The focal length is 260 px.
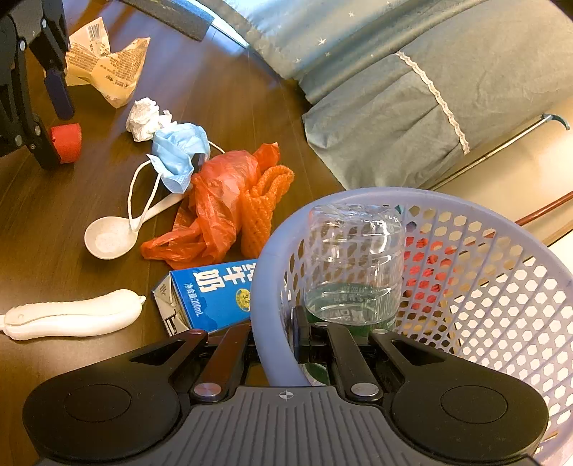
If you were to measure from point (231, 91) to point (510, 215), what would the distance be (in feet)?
3.04

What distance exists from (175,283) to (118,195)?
3.90 inches

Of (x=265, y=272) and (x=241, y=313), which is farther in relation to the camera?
(x=241, y=313)

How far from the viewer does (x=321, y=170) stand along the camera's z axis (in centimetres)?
63.1

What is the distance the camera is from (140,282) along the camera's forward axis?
173mm

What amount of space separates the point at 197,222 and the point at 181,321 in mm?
86

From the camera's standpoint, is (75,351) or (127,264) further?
(127,264)

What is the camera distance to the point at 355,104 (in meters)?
0.62

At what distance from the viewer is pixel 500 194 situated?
0.69 m

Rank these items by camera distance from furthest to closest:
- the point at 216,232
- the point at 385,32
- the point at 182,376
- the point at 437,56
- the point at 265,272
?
the point at 385,32
the point at 437,56
the point at 216,232
the point at 265,272
the point at 182,376

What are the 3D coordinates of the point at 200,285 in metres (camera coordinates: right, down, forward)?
(-0.060, 0.031, 0.173)

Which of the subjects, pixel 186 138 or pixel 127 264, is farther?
pixel 186 138

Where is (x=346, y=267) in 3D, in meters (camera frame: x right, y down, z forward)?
(0.030, 0.013, 0.127)

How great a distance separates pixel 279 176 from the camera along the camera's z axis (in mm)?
259

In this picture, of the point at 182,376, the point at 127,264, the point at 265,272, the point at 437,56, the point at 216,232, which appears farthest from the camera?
the point at 437,56

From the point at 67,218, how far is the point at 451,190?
3.309 ft

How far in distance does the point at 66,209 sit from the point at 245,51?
0.86 metres

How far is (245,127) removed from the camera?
1.404 feet

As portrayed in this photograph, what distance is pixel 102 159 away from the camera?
184 mm

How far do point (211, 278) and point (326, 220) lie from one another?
0.322 ft

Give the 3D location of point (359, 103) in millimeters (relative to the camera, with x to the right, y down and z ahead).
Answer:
(195, -368, 617)

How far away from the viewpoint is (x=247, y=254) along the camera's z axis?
0.846ft

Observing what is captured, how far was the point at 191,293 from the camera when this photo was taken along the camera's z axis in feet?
0.54
